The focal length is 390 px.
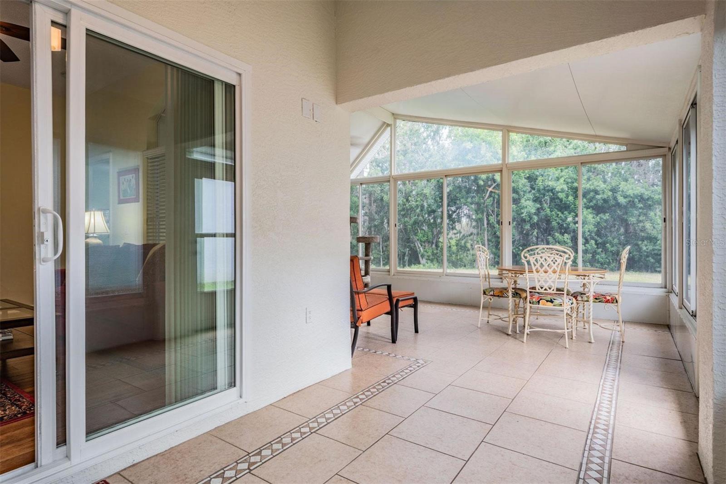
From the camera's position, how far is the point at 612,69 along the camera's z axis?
10.7ft

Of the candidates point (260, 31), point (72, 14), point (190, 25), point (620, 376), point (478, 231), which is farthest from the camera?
point (478, 231)

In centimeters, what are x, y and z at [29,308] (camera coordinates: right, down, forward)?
(-212, 43, 251)

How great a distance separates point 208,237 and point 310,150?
3.33 ft

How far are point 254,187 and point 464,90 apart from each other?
320cm

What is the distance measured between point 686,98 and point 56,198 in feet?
15.0

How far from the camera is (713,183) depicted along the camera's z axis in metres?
1.73

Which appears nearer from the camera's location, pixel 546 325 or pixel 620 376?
pixel 620 376

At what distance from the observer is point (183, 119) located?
2.12m

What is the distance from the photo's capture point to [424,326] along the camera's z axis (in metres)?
4.89

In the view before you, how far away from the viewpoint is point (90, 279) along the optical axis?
1.72 metres

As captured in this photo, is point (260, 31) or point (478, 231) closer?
point (260, 31)

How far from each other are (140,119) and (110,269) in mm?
736

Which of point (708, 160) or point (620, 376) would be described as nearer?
point (708, 160)

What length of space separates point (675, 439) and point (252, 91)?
3.09m

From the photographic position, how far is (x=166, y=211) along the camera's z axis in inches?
79.6

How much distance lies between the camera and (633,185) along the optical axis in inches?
204

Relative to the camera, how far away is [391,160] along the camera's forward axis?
7.30 metres

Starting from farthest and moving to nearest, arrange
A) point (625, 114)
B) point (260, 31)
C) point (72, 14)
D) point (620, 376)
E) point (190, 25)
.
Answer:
point (625, 114), point (620, 376), point (260, 31), point (190, 25), point (72, 14)

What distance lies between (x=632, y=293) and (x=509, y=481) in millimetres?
4389

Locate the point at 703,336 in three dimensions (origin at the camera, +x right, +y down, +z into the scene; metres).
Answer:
(1.62, 0.45, 1.87)

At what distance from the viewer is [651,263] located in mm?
5043

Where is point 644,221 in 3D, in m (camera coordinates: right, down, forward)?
(3.62, -0.26, 5.07)
